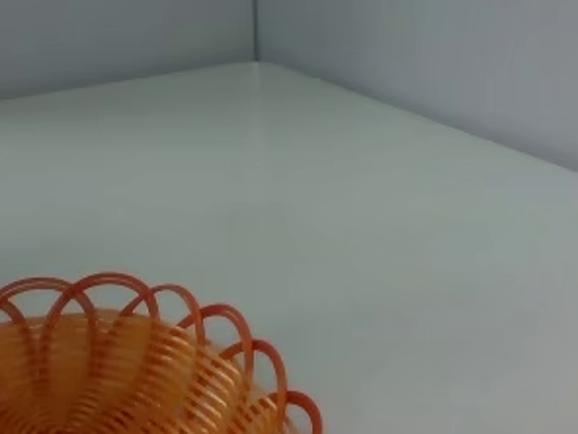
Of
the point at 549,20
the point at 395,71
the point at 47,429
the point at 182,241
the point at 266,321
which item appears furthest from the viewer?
the point at 395,71

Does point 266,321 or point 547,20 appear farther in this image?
point 547,20

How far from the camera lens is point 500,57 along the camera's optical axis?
74.4cm

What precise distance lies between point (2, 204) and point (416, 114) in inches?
12.00

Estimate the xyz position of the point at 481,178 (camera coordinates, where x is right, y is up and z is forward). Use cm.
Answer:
(10.9, 2.2, 69.0)

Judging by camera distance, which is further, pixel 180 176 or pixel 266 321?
pixel 180 176

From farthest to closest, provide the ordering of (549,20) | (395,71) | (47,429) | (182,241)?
1. (395,71)
2. (549,20)
3. (182,241)
4. (47,429)

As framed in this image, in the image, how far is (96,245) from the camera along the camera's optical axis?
59.9 centimetres

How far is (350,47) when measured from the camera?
34.73 inches

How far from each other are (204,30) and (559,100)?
356 millimetres

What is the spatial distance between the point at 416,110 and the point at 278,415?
485 millimetres

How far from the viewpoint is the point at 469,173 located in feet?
2.290

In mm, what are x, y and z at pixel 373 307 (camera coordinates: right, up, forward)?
(37, -40, 524)

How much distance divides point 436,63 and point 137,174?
225 mm

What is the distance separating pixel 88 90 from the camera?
3.004 ft

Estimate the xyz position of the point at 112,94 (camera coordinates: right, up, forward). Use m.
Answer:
(-0.135, 0.094, 0.898)

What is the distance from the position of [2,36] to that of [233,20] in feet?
0.649

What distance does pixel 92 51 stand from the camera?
0.929m

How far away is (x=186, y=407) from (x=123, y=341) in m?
0.045

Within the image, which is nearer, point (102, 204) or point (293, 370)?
point (293, 370)

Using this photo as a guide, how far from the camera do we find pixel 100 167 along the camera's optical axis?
2.376 feet

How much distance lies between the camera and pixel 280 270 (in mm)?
565

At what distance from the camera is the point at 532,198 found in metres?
0.656
